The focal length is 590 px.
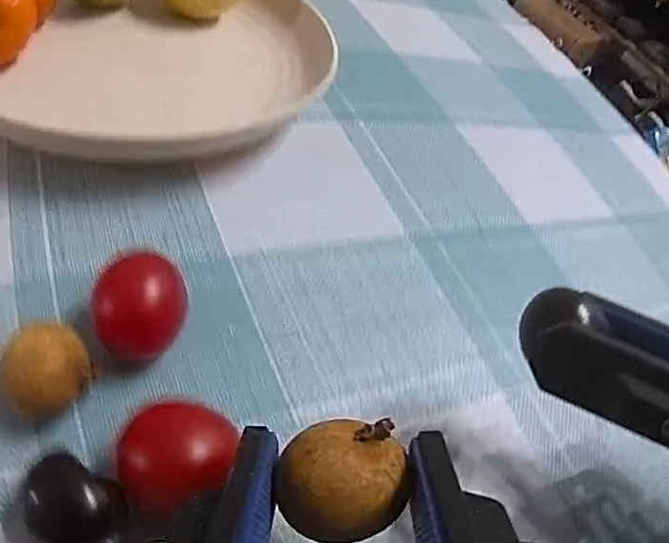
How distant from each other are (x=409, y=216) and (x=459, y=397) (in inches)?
3.80

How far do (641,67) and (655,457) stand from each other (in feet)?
6.292

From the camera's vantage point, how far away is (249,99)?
0.960ft

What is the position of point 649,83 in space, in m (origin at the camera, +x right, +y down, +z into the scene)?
(1.080, -0.658, 1.754)

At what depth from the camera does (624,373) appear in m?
0.148

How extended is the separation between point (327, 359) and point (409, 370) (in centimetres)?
3.3

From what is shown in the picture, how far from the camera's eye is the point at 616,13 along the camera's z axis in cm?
174.4

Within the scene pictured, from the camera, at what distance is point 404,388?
214 mm

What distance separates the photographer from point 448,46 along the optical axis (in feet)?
1.427

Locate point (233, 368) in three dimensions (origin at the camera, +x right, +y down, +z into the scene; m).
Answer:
(-0.034, 0.033, 0.197)

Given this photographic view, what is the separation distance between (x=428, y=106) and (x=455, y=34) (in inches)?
5.66

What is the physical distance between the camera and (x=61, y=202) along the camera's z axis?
218mm

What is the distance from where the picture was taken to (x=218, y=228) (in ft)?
0.773

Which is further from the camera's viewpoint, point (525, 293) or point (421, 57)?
point (421, 57)

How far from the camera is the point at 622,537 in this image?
0.651 ft

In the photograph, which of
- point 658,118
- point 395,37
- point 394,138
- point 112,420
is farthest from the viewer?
point 658,118

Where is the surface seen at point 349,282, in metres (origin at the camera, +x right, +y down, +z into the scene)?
(0.006, 0.005, 0.239)

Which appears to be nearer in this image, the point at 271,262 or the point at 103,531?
the point at 103,531

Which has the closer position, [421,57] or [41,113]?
[41,113]

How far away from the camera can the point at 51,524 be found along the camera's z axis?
5.01 inches

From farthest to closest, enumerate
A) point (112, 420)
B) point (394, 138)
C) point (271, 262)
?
point (394, 138)
point (271, 262)
point (112, 420)

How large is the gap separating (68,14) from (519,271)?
29.0 centimetres

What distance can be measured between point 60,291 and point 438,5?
43.8 centimetres
